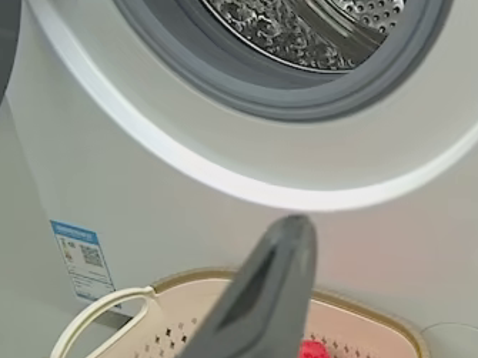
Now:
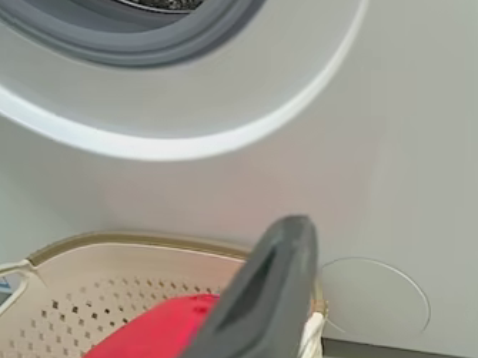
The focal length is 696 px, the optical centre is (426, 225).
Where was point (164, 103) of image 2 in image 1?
[300, 156]
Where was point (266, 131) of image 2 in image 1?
[394, 194]
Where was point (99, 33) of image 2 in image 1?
[251, 86]
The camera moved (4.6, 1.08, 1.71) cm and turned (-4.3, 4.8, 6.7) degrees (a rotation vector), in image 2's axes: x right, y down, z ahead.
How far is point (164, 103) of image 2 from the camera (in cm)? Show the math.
Same point in image 1: (300, 156)
Lens distortion: small
Without the rotation = (300, 156) rotated by (4.3, -4.8, -6.7) degrees = (227, 120)
Parallax in x = 227 − 164 = 63 px
Pixels from centre = 227 − 426 = -199 px
Depth = (focal length × move right − pixels from centre × move ahead) ÷ parallax = (696 × 4.6 − (-199) × 1.71) ÷ 63 = (3201.6 − (-340.29)) ÷ 63 = 3541.89 ÷ 63 = 56.2 cm
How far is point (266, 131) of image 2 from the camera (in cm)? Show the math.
Same point in image 1: (394, 194)
Lens distortion: small
Without the rotation = (394, 194) rotated by (4.3, -4.8, -6.7) degrees = (328, 148)
Parallax in x = 328 − 266 = 62 px
Pixels from centre = 328 − 426 = -98 px
Depth = (focal length × move right − pixels from centre × move ahead) ÷ parallax = (696 × 4.6 − (-98) × 1.71) ÷ 62 = (3201.6 − (-167.58)) ÷ 62 = 3369.18 ÷ 62 = 54.3 cm
